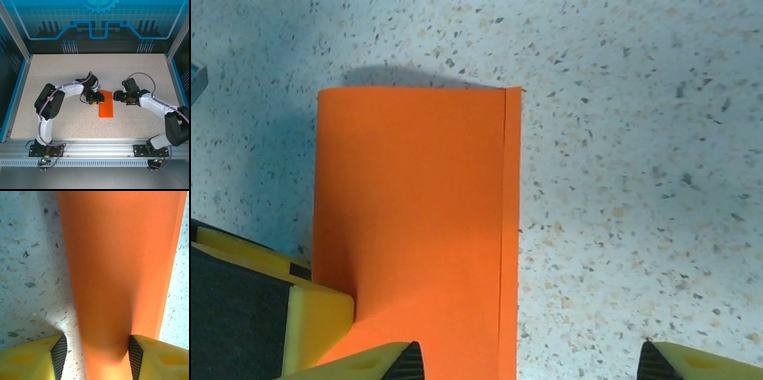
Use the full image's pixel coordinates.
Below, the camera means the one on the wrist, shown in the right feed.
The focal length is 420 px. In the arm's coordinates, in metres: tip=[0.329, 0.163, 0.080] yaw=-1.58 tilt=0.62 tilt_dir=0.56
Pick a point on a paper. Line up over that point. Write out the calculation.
Paper: at (417, 225)
Spot straight below the gripper: (596, 308)
Gap right in the picture ≈ -0.070 m
Gap up in the picture ≈ 0.032 m
Picture right, in the arm's axes = (cos(yaw), sin(yaw)) = (cos(-1.58), sin(-1.58)) = (-0.009, -1.000)
Picture up, in the arm's axes = (-sin(yaw), cos(yaw)) = (1.000, -0.009)
Move = gap right × picture right + gap up × picture up = -0.070 × (-0.009, -1.000) + 0.032 × (1.000, -0.009) = (0.033, 0.070) m
Target = tip + move = (0.329, 0.163) + (0.033, 0.070) = (0.362, 0.233) m
Distance to move = √(0.033² + 0.070²) = 0.077 m
Lined up already (within 0.02 m)? 0.077 ≥ 0.02, so no
